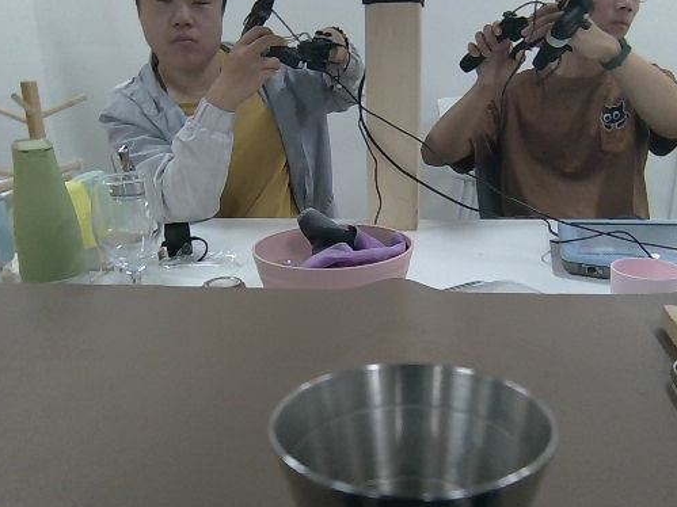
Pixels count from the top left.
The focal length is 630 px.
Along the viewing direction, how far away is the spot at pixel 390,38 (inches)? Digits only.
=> 42.6
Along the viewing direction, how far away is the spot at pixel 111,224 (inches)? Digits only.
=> 29.0
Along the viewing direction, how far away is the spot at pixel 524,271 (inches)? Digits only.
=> 36.4
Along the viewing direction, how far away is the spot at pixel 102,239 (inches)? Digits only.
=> 28.8
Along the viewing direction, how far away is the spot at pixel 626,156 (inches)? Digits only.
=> 53.9
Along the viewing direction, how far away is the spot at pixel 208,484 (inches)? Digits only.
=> 12.9
